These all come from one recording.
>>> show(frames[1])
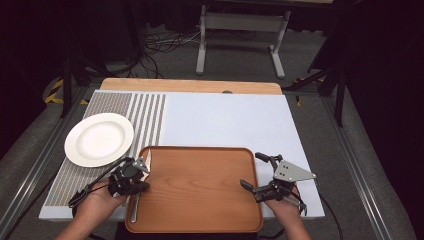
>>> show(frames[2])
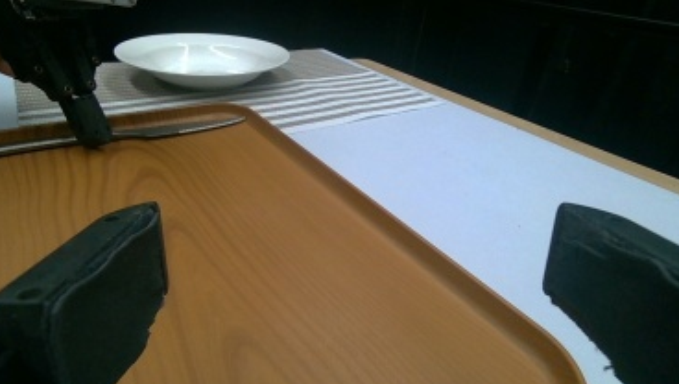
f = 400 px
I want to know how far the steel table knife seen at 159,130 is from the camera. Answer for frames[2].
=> 360 mm.
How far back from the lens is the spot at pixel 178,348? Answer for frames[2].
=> 176 mm.
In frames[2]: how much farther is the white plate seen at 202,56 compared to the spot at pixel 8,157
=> 252 mm.
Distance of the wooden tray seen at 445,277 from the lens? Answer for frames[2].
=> 231 mm.
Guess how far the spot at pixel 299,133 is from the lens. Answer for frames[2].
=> 401 mm.
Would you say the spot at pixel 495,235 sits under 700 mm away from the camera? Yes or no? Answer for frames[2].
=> Yes.
